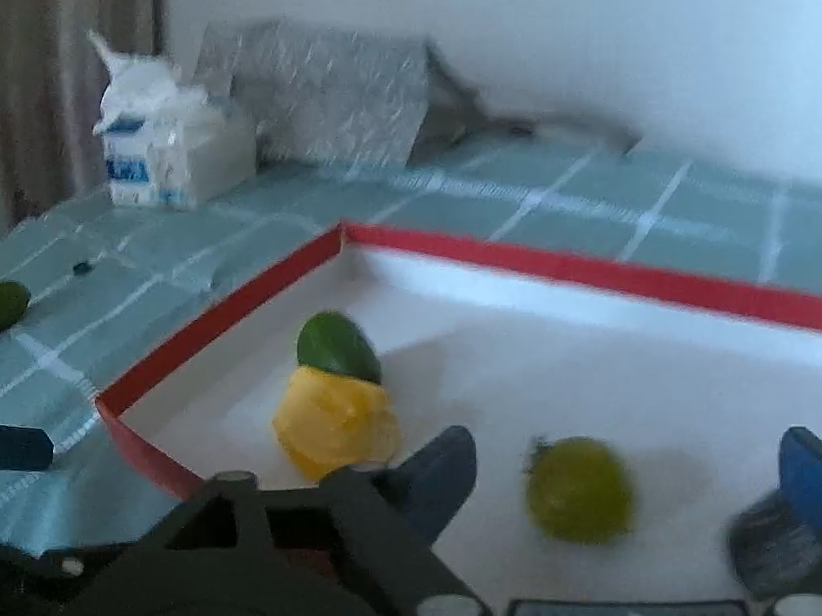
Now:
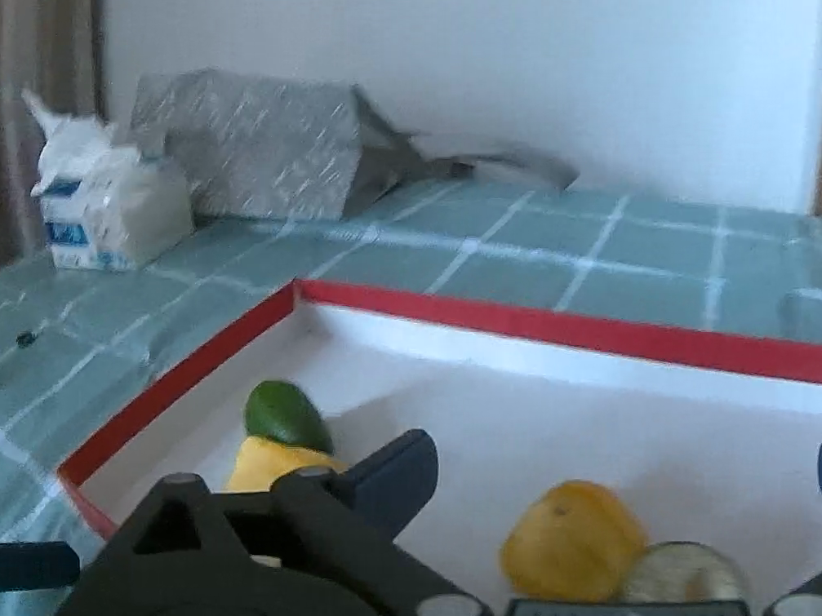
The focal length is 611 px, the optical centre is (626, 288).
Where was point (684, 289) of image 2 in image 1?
[743, 251]
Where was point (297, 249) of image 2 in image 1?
[360, 194]
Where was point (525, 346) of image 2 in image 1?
[588, 289]
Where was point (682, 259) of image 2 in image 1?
[741, 222]
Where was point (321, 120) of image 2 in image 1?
[389, 72]
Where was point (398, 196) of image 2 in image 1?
[463, 149]
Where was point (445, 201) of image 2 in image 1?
[508, 156]
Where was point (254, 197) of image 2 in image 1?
[319, 142]
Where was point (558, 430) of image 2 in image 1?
[617, 369]
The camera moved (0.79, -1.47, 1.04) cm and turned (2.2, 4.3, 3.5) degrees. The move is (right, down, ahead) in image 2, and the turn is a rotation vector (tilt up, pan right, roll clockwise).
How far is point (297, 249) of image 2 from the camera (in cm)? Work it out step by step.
Match in image 1: (360, 194)
Lens distortion: too large to triangulate
Depth by eye ≈ 43.0 cm
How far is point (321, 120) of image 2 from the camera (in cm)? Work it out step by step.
Match in image 1: (389, 72)
Lens distortion: too large to triangulate
Depth by eye ≈ 45.7 cm
